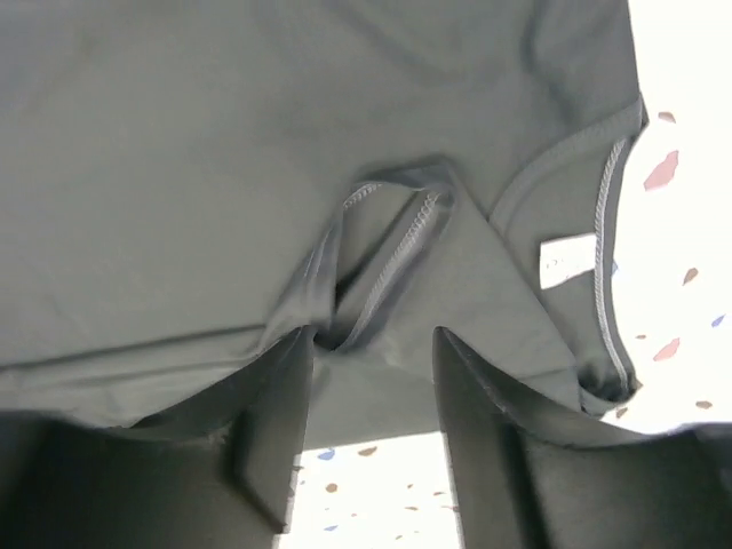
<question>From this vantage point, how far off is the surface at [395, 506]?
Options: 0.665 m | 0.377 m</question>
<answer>0.377 m</answer>
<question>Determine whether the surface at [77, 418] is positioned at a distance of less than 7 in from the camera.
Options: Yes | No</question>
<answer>No</answer>
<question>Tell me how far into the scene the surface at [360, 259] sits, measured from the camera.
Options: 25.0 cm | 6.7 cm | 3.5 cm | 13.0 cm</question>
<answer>25.0 cm</answer>
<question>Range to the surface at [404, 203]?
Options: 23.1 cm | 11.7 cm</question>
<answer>23.1 cm</answer>
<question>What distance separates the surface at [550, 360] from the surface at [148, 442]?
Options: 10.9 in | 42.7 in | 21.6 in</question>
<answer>10.9 in</answer>
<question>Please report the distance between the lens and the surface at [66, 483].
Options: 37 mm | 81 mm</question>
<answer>37 mm</answer>
